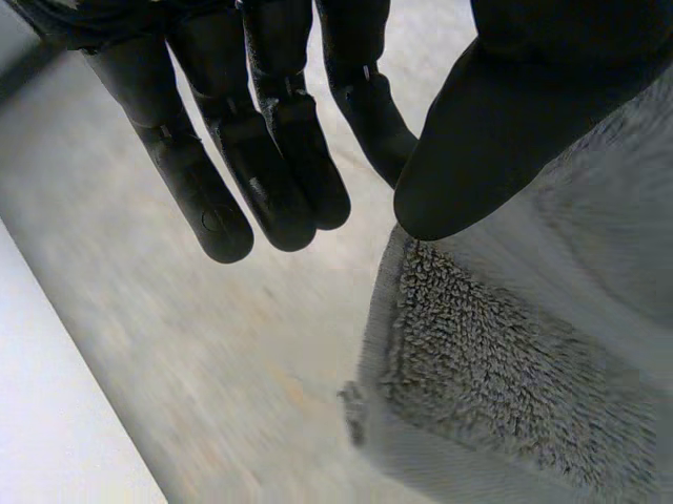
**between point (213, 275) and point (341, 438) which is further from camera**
point (213, 275)

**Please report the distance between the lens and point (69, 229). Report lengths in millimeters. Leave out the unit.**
842

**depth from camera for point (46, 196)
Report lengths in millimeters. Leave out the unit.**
907

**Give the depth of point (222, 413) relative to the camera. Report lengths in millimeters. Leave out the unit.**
588

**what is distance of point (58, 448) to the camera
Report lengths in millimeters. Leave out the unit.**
507

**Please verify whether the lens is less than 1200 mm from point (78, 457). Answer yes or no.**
yes

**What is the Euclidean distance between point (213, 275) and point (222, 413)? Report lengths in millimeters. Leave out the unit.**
223

